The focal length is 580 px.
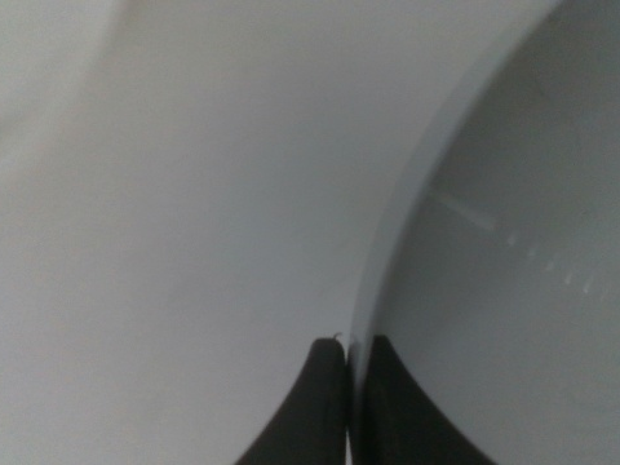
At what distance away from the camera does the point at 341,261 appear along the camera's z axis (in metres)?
0.230

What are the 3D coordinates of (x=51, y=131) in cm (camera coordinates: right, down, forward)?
(-8.9, -3.5, 20.7)

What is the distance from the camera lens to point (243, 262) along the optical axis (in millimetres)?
222

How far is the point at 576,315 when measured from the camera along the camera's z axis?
12.7 centimetres

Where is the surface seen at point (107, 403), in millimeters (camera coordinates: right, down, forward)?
(-73, 62, 215)

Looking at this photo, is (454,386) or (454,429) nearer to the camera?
(454,429)

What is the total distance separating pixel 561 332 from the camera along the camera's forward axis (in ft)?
0.420

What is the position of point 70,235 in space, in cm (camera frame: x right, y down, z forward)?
(-8.4, 0.1, 21.0)

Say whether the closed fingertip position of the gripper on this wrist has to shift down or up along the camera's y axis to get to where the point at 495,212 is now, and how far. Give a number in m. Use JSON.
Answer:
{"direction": "up", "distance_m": 0.035}

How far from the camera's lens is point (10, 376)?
0.684 feet

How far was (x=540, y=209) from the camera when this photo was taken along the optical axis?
0.394 feet

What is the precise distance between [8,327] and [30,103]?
77 millimetres

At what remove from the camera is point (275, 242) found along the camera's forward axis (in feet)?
0.736

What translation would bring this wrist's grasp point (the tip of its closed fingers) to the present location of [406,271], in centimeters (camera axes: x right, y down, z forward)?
(1.2, -2.3, 0.3)

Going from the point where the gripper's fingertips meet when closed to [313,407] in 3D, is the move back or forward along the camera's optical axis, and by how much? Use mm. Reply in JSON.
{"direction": "back", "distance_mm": 31}

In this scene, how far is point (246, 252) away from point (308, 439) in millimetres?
146

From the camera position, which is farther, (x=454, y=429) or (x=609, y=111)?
(x=609, y=111)

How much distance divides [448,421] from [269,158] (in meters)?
0.153

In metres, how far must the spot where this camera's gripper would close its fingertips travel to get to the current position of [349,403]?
0.014

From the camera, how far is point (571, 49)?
0.112 m

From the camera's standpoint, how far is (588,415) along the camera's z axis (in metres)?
0.135

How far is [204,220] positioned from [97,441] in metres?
0.088

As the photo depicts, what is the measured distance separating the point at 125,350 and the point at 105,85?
0.095 meters

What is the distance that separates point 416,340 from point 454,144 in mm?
62

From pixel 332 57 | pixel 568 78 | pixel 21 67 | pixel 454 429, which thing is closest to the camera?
pixel 454 429

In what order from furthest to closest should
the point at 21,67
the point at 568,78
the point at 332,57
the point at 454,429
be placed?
the point at 332,57, the point at 21,67, the point at 568,78, the point at 454,429
